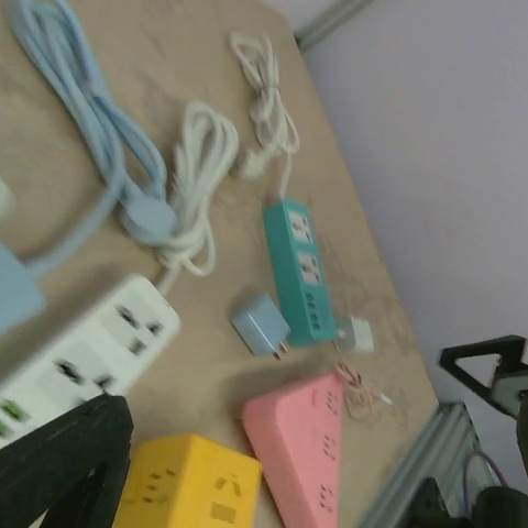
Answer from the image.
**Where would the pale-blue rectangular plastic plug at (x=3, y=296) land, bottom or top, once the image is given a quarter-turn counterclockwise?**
bottom

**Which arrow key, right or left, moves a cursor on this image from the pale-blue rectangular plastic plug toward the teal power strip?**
right

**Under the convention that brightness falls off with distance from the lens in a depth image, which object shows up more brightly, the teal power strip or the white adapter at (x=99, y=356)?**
the white adapter

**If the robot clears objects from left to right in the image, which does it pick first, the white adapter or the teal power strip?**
the white adapter

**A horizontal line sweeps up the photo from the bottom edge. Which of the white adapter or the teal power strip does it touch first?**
the white adapter

